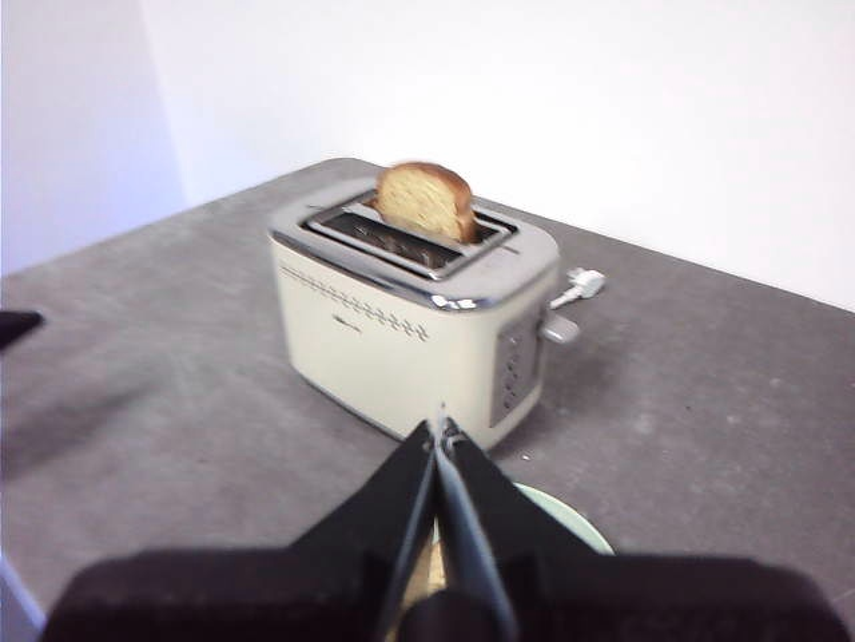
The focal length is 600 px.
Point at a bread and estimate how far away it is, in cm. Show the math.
Position in the image: (422, 197)
Edge pixels: (377, 185), (471, 209)
Size in the image = √((471 - 377)² + (209 - 185)²) = 97 px
Actual size ≈ 8.7 cm
Depth = focal length · actual size / size in the image = 600 · 8.7 / 97 = 53.8 cm
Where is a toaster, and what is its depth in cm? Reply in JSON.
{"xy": [408, 324], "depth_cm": 45.1}
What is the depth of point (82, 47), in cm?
124.3
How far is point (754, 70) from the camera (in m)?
0.683
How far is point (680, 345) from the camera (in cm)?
67.1
